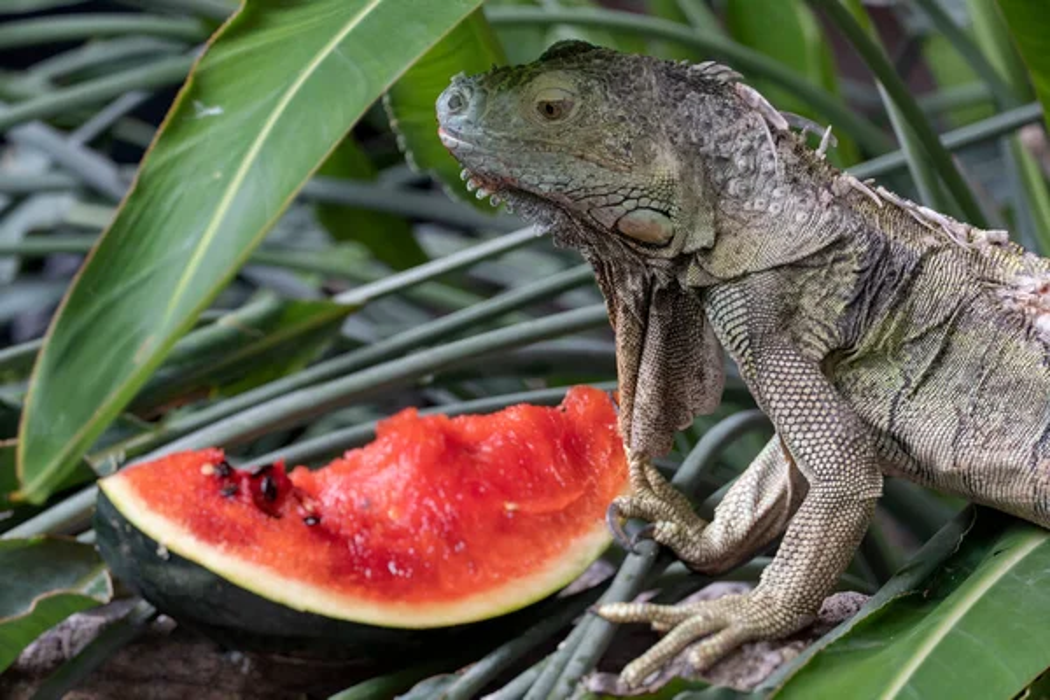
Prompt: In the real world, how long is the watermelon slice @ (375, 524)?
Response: approx. 7.5 inches

